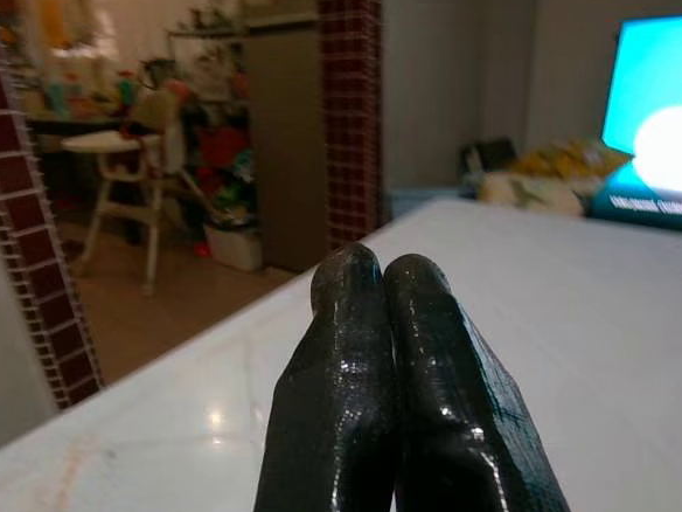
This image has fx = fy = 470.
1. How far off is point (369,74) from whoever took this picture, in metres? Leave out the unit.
1.210
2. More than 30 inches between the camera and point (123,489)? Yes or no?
no
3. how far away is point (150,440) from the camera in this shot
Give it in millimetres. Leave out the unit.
301
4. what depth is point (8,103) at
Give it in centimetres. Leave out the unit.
59.7
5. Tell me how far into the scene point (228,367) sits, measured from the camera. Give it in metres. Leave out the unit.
0.372
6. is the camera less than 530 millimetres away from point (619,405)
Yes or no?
yes
